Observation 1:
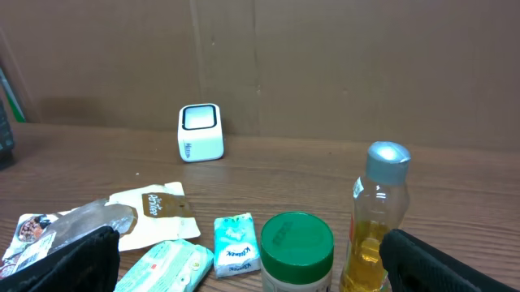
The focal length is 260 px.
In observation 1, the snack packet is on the left.
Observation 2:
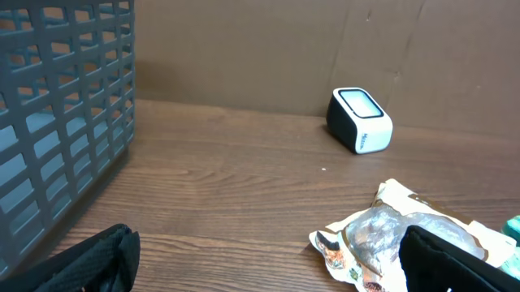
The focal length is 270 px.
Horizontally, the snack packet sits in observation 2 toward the right.
